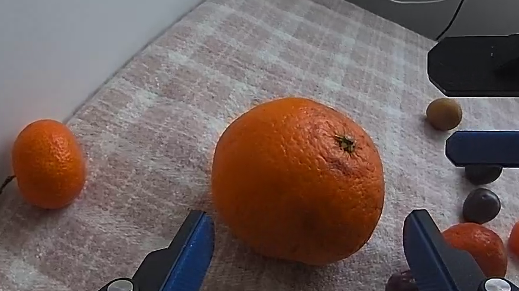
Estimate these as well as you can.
Operator: Would sliding the large orange at x=298, y=186 rightward in the image start closing the horizontal gap to the brown fruit at x=442, y=114?
Robot: yes
Operator: To put the brown fruit at x=442, y=114 at the image centre by turning the camera, should the camera turn left or right?
Robot: right
Operator: If rows were numbered upward starting from the bottom edge, which of the large orange at x=298, y=186 or the brown fruit at x=442, y=114 would be in a higher-numbered row?
Robot: the brown fruit
Operator: A scanner reads this picture one horizontal line at a time, beginning with the top line. Which of the brown fruit at x=442, y=114 or the large orange at x=298, y=186 does it reach first?
Robot: the brown fruit
Operator: To bring the camera into contact with one of the brown fruit at x=442, y=114 or the large orange at x=298, y=186, which needs less travel?
Robot: the large orange
